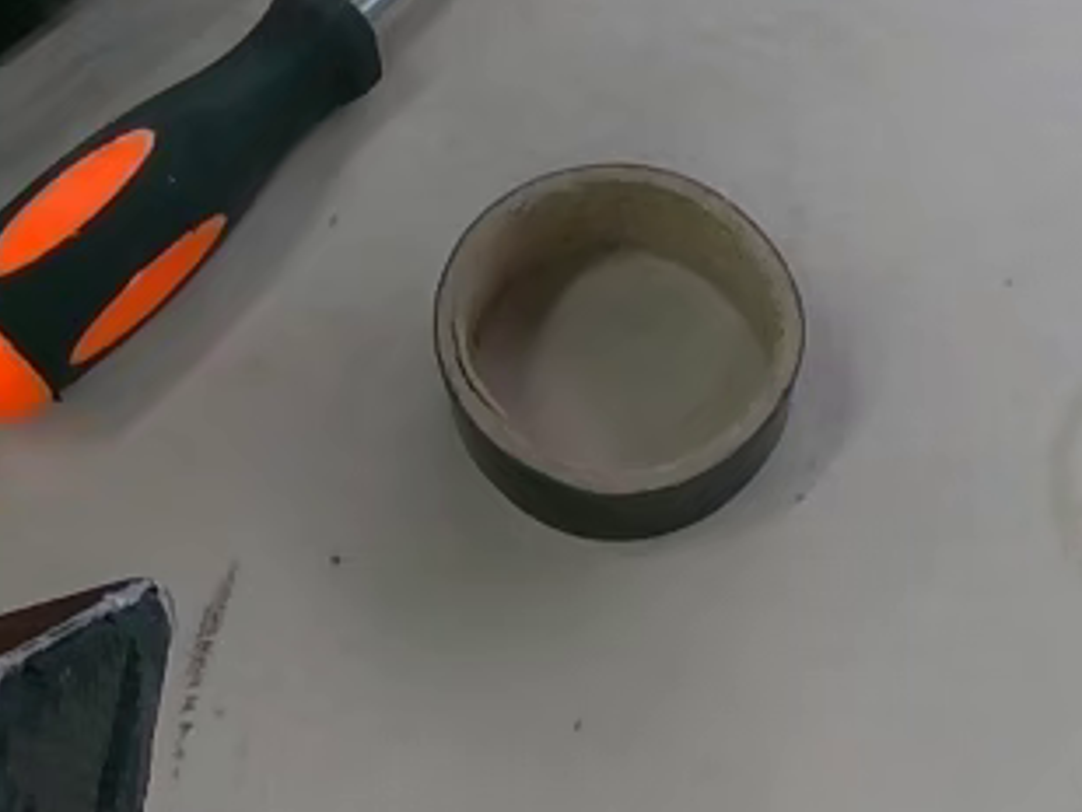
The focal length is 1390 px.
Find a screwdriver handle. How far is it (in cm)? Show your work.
Pixel: (110, 232)
Endpoints: (93, 138), (203, 260)
Apparent size = sqrt((203 - 93)^2 + (260 - 138)^2) = 164 px
Real size ≈ 2.3 cm
Depth = focal length * real size / apparent size = 1390 * 2.3 / 164 = 19.5 cm
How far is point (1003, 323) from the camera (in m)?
0.203
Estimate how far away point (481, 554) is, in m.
0.195
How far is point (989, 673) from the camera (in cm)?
18.3
